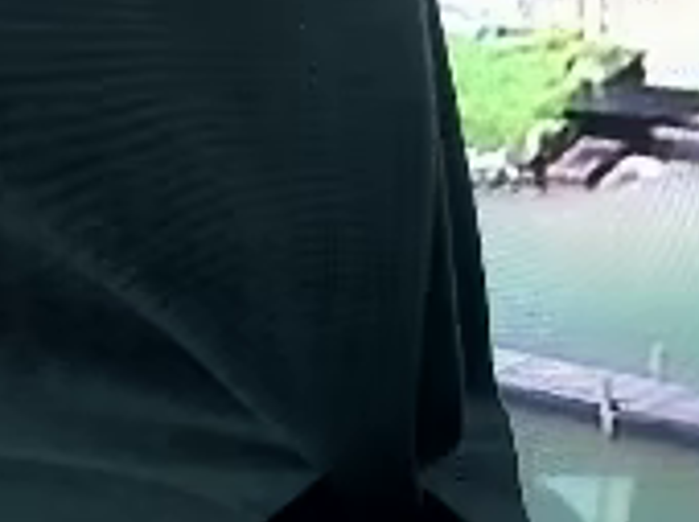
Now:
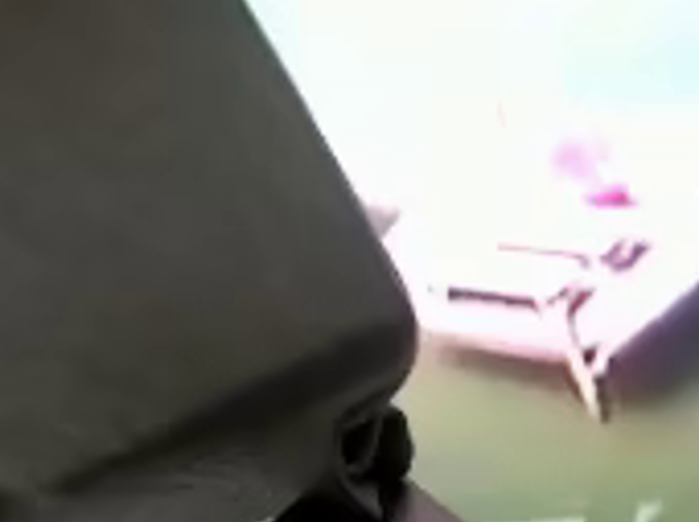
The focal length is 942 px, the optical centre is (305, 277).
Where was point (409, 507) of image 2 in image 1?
on the gripper
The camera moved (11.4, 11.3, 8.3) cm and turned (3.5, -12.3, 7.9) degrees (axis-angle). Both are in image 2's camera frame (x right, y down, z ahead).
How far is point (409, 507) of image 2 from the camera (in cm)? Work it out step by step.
Match in image 1: it moves with the camera, so can't triangulate
Estimated depth ≈ 16.3 cm
